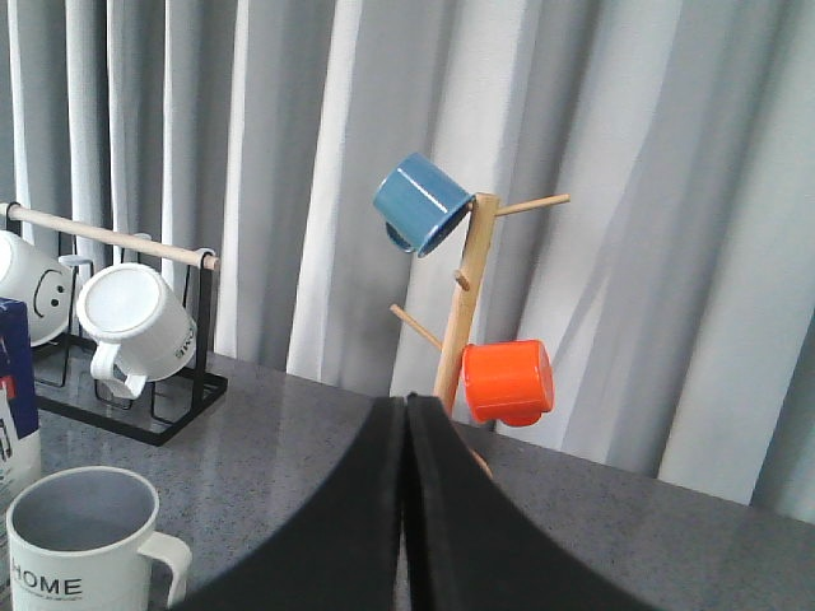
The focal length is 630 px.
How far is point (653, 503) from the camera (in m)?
0.65
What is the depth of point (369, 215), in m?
0.73
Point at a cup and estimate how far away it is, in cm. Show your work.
Position in the image: (143, 330)
Endpoints: (94, 275), (162, 378)
Apparent span = √((162 - 94)² + (378 - 275)²) = 123 px
Physical span ≈ 11.4 cm
Distance from the camera = focal length · physical span / apparent span = 630 · 11.4 / 123 = 58.4 cm
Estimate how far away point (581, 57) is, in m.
0.63
